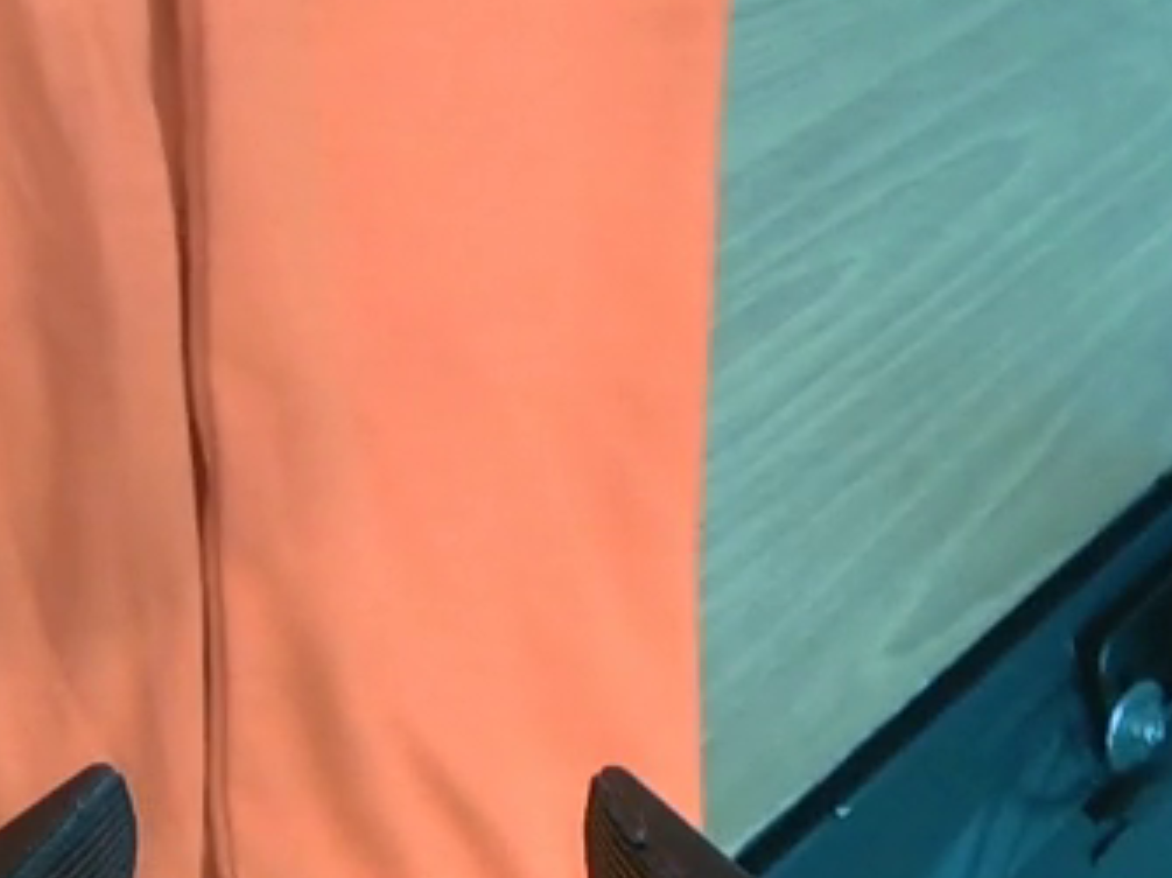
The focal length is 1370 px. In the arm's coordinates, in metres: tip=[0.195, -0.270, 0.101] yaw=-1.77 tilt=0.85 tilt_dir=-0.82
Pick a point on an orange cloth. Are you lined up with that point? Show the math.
Orange cloth: pixel (68, 250)
Spot straight below the gripper: (68, 647)
Gap right in the picture ~ 0.001 m
Gap up in the picture ~ 0.061 m
Picture right, in the arm's axes = (cos(yaw), sin(yaw)) = (cos(-1.77), sin(-1.77)) = (-0.198, -0.980)
Picture up, in the arm's axes = (-sin(yaw), cos(yaw)) = (0.980, -0.198)
Move = gap right * picture right + gap up * picture up = 0.001 * (-0.198, -0.980) + 0.061 * (0.980, -0.198) = (0.060, -0.013) m
Goal = tip + move = (0.195, -0.270) + (0.060, -0.013) = (0.255, -0.283) m
Length of the move = sqrt(0.060**2 + (-0.013)**2) = 0.061 m
Lined up (within 0.02 m)? 0.061 >= 0.02, so no
